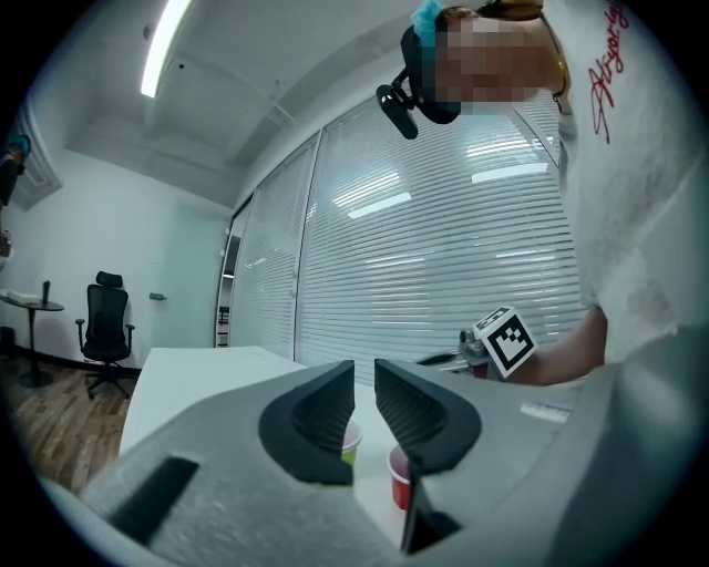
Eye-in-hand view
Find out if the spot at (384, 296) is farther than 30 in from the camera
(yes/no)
No.

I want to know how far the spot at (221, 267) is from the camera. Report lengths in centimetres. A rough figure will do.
Looks like 197 cm.

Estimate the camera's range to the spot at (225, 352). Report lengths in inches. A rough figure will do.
It's roughly 28 in from the lens.

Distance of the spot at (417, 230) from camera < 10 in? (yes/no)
No.

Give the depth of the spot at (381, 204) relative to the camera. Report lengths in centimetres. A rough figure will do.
It's roughly 64 cm from the lens.

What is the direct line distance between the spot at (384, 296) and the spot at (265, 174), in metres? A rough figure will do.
The distance is about 1.96 m.

